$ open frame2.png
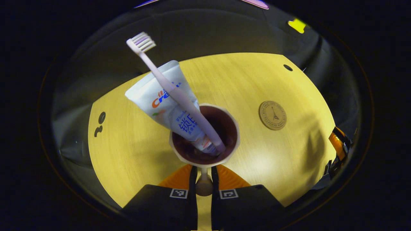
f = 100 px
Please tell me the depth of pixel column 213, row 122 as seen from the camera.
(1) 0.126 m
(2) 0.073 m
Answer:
(1)
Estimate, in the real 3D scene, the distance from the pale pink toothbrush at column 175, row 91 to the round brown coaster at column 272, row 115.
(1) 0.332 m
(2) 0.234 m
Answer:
(2)
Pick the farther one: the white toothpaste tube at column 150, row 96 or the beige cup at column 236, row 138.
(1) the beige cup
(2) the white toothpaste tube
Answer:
(1)
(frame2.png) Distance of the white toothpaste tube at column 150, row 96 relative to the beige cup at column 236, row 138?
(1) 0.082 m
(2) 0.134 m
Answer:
(1)
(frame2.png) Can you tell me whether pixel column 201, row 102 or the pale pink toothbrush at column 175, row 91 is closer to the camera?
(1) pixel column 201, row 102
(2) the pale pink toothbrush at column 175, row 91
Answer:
(2)
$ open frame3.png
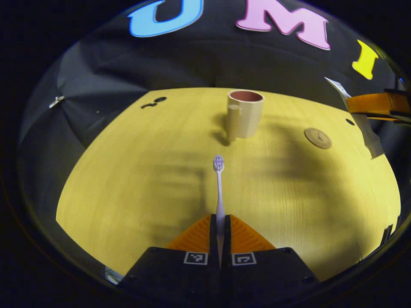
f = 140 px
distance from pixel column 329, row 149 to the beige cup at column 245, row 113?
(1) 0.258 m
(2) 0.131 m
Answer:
(1)
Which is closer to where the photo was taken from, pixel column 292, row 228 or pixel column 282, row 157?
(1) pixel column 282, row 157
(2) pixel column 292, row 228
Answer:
(2)
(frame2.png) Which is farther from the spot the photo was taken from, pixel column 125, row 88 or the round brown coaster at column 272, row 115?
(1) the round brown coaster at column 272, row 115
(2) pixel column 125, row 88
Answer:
(2)
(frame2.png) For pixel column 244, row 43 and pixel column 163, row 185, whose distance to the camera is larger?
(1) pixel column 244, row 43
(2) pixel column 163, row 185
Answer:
(1)
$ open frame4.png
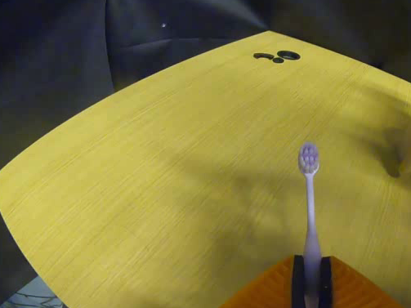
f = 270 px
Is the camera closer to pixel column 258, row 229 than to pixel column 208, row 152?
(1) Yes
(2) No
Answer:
(1)
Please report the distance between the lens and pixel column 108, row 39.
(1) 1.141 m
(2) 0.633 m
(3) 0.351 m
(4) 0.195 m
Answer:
(2)
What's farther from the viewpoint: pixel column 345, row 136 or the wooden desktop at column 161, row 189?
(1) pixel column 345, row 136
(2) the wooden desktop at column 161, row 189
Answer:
(1)
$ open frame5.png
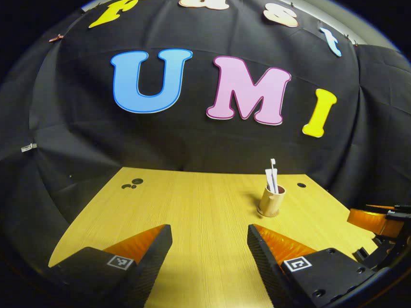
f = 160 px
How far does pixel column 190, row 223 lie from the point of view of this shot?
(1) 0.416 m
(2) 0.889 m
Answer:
(1)
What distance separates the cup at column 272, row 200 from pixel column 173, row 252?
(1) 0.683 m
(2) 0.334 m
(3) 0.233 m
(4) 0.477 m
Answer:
(2)
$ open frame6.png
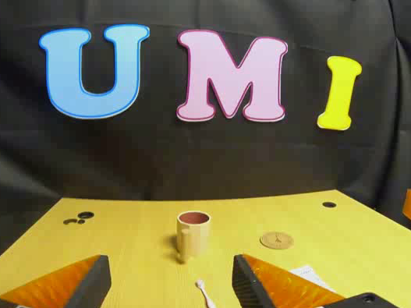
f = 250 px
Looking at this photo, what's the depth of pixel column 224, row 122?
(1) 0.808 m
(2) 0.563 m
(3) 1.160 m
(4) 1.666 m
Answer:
(1)
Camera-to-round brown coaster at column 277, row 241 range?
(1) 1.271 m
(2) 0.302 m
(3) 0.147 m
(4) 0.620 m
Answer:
(4)
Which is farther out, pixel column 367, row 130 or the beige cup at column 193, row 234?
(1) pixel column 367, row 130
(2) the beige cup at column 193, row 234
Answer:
(1)
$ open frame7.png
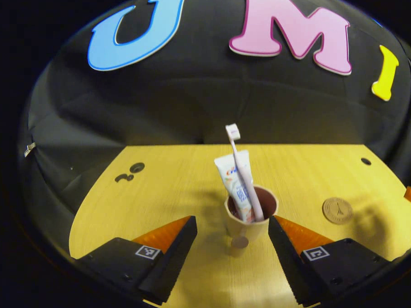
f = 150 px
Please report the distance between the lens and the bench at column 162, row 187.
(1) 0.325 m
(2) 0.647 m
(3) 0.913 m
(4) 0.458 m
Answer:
(1)
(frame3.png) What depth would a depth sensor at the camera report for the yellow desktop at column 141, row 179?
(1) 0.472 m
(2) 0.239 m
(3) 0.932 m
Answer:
(2)
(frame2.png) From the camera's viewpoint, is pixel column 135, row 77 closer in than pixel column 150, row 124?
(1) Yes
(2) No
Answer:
(2)
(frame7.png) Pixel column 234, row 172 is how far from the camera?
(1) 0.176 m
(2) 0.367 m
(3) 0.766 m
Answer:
(1)
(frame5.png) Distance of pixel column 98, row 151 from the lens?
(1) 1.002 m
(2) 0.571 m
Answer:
(2)
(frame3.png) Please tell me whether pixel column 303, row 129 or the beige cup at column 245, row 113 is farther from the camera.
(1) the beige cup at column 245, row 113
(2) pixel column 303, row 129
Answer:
(2)
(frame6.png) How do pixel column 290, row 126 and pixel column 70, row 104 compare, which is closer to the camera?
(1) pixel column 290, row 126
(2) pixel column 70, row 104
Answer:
(2)
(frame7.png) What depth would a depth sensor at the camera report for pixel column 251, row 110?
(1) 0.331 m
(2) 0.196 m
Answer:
(1)
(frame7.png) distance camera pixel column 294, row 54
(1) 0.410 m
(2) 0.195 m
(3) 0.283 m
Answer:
(2)
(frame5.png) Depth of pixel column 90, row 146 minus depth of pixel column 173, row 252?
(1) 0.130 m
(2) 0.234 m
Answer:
(2)
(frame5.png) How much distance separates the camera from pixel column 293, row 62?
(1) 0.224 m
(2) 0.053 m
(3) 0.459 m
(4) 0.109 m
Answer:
(3)
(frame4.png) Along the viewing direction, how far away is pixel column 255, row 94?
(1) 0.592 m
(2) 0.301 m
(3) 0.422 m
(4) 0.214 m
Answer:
(3)
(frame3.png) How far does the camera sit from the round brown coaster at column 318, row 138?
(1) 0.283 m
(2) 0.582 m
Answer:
(1)
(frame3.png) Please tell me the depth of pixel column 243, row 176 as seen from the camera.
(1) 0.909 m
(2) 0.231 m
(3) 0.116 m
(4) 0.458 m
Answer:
(2)
